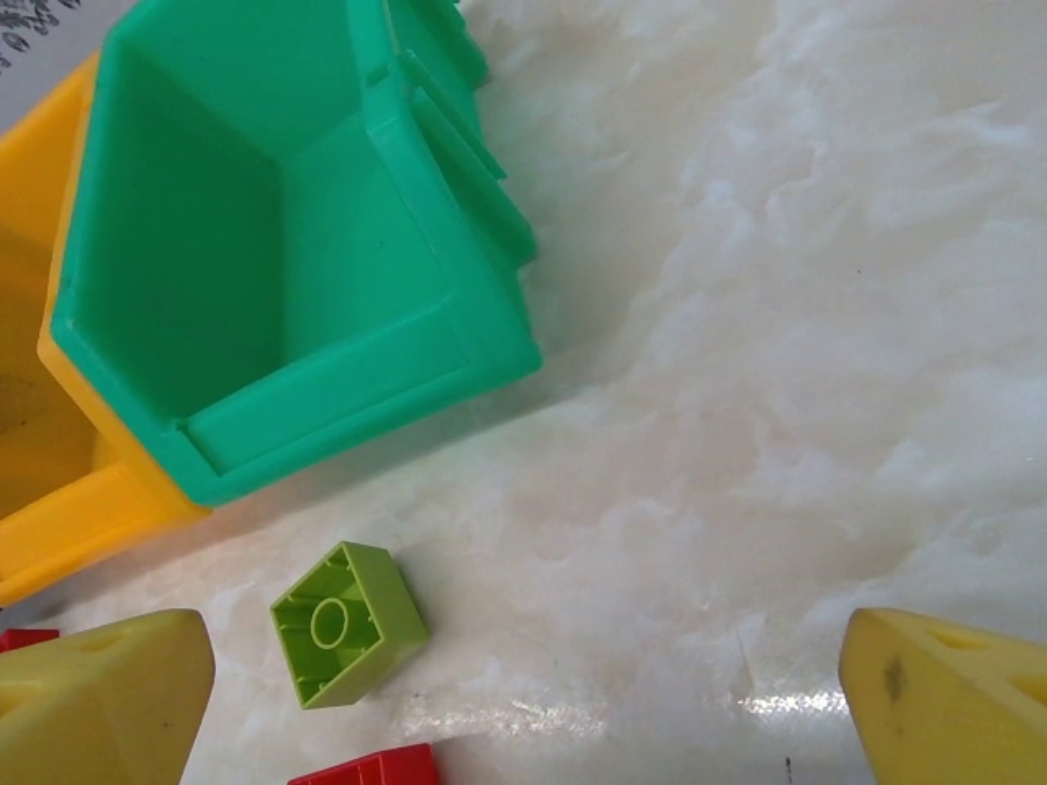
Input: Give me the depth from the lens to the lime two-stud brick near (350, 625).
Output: The camera sees the lime two-stud brick near (350, 625) at a depth of 17.0 cm.
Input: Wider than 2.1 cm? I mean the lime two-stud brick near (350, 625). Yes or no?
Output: yes
